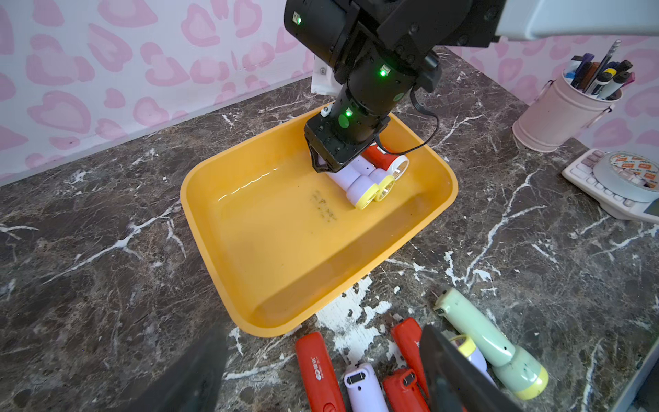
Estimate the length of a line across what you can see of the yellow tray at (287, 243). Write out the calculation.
True size: about 24.9 cm
Edge pixels: (263, 132), (364, 275)
Size in pixels = sqrt((364 - 263)^2 + (275 - 132)^2) = 175 px
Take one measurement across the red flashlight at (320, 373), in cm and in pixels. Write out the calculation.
True size: about 3.4 cm
Edge pixels: (302, 379), (333, 370)
Size in pixels = sqrt((333 - 302)^2 + (379 - 370)^2) = 32 px
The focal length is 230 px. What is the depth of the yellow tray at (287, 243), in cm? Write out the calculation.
Distance = focal length * true size / size in pixels = 230 * 24.9 / 175 = 32.7 cm
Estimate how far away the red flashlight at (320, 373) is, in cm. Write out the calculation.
Distance = focal length * true size / size in pixels = 230 * 3.4 / 32 = 24.4 cm
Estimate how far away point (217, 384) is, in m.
0.087
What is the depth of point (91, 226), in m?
0.355
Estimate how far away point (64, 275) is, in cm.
32.0
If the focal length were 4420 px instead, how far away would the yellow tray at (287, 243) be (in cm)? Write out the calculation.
Distance = focal length * true size / size in pixels = 4420 * 24.9 / 175 = 628.9 cm
